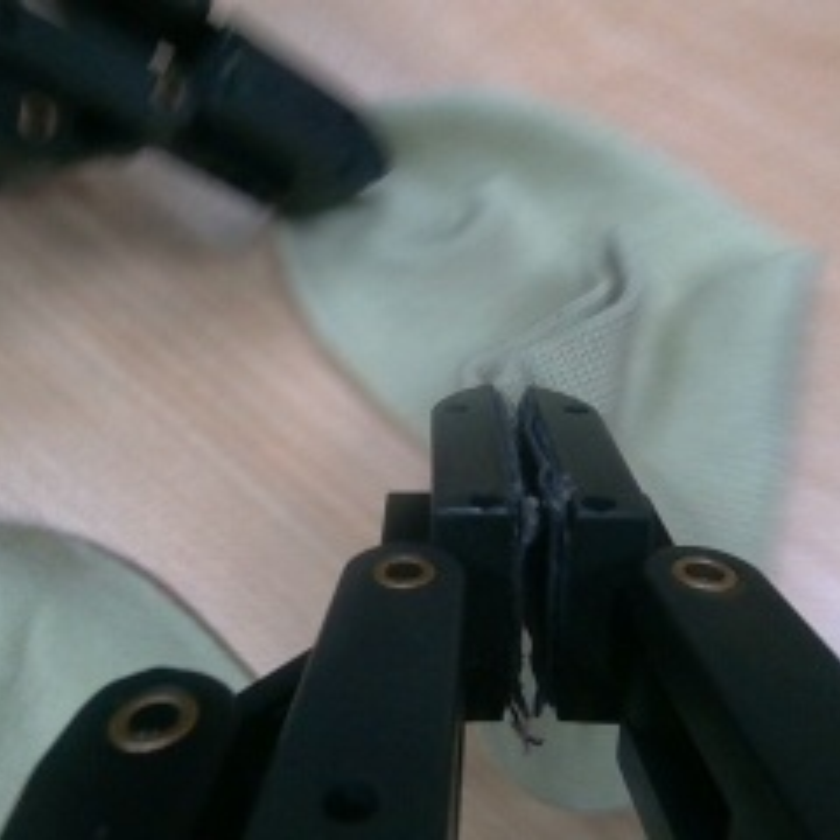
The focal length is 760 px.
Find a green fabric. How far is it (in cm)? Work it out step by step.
Location: (544, 264)
Edges: (342, 210), (792, 396)
Span in pixels = sqrt((792 - 342)^2 + (396 - 210)^2) = 487 px
True span ≈ 10.0 cm
Depth = focal length * true span / span in pixels = 760 * 10.0 / 487 = 15.6 cm
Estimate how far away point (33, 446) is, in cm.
14.9
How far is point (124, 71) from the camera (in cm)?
11.6
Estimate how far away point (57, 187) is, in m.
0.168
